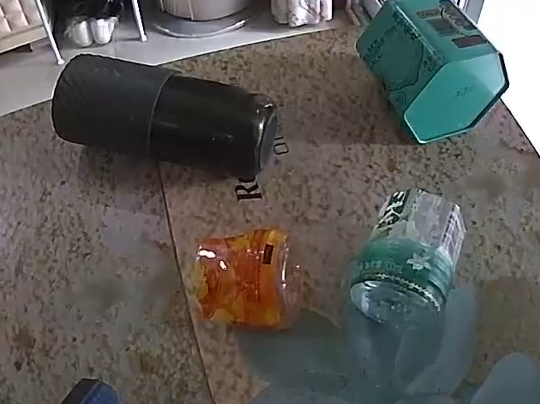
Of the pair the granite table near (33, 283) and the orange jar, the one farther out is the granite table.
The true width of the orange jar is 6.5 cm.
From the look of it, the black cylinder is 36.6 cm from the camera.
